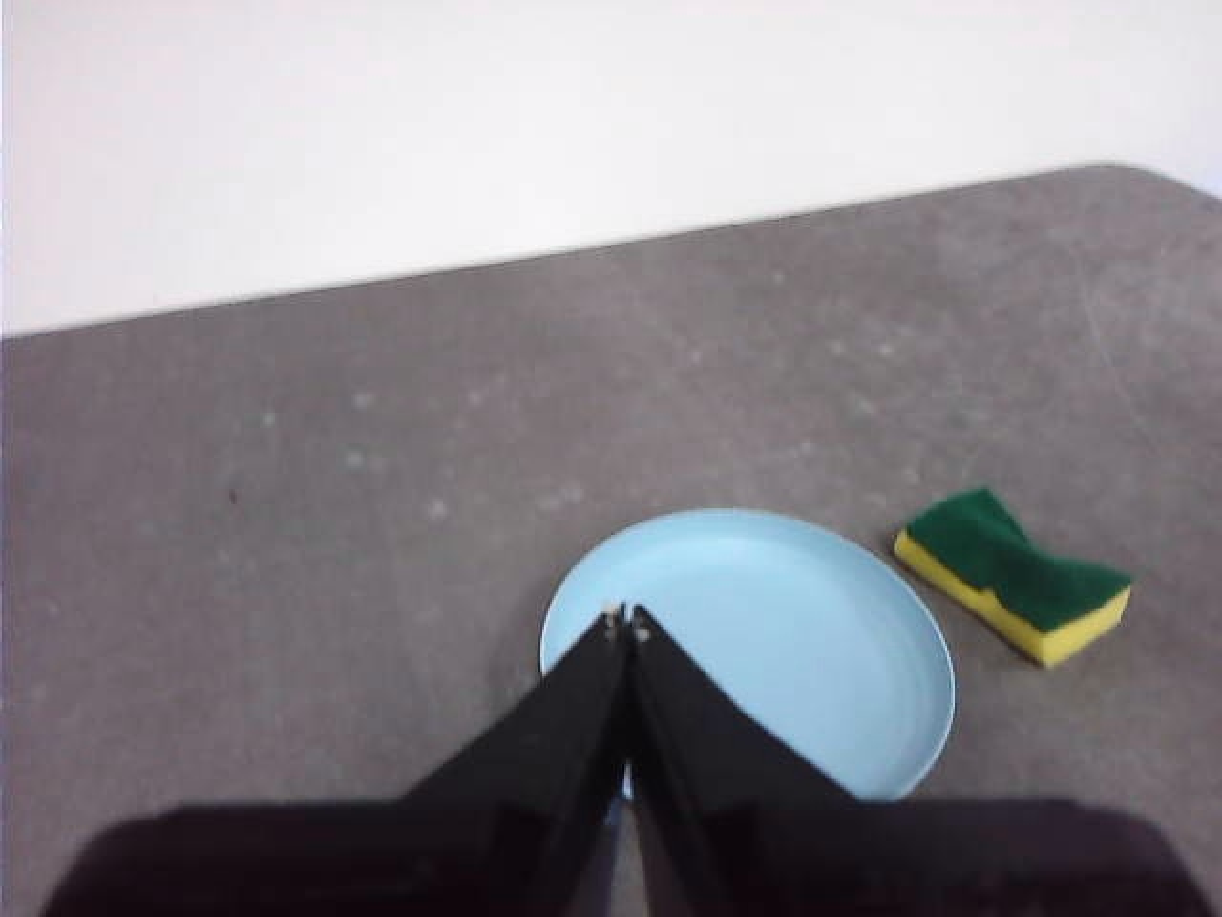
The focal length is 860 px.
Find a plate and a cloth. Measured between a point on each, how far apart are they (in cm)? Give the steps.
Plate: pixel (764, 640), depth: about 46.0 cm
Cloth: pixel (1012, 575), depth: about 46.7 cm
Difference across the image: about 13.8 cm
Depth difference = 46.7 - 46.0 = 0.7 cm
Straight-line distance = sqrt(difference across the image^2 + depth difference^2) = sqrt(13.8^2 + 0.7^2) = 13.8 cm
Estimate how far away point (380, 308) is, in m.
0.75
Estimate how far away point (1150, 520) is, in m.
0.55
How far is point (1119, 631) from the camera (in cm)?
47.9
